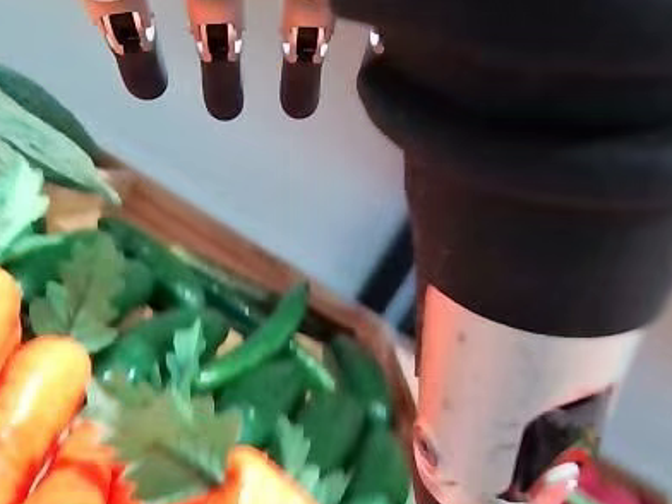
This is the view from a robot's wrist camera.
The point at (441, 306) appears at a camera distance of 8.4 cm.
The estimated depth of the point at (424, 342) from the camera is 9.3 cm.
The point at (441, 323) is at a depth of 8.6 cm.
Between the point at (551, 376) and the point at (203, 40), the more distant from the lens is the point at (203, 40).
